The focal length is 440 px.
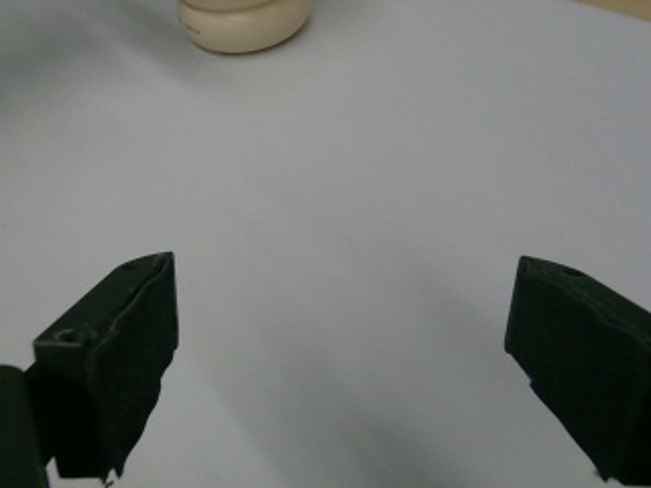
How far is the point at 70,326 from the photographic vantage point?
6.5cm

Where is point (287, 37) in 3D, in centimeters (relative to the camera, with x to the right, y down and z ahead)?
(-2.9, -15.5, 32.9)

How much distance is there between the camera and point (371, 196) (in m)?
0.236

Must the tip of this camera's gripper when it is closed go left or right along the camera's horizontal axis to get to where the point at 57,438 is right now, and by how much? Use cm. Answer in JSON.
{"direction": "left", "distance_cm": 4.2}

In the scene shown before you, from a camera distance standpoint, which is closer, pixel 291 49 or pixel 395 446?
pixel 395 446

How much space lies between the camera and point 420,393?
0.571ft

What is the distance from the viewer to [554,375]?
0.088 m

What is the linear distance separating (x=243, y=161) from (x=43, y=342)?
0.208 meters

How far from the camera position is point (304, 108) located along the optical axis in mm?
284

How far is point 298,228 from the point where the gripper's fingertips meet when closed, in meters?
0.116

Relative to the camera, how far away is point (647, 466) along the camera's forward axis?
0.072 m

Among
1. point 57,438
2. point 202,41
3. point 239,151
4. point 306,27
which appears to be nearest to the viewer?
point 57,438

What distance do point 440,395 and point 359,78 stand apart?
0.698 feet

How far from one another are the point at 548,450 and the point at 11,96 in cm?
40.3

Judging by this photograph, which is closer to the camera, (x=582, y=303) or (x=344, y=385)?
(x=582, y=303)

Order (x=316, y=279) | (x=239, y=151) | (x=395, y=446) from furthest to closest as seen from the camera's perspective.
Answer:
(x=239, y=151) → (x=316, y=279) → (x=395, y=446)

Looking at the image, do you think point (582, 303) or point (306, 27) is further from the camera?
point (306, 27)

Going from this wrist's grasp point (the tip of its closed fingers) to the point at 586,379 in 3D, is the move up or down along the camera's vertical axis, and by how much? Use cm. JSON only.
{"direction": "down", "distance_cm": 1.7}

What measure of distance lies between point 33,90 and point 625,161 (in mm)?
396

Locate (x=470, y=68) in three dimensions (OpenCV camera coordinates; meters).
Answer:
(0.095, -0.116, 0.296)

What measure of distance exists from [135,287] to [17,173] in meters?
0.258

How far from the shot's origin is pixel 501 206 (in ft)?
0.741

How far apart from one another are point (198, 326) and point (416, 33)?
0.261 meters

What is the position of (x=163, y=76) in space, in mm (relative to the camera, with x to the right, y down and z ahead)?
(-120, -124, 320)

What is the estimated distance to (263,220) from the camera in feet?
0.759

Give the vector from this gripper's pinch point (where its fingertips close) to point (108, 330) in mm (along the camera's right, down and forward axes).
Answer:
(-35, 7, -47)

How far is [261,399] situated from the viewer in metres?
0.177
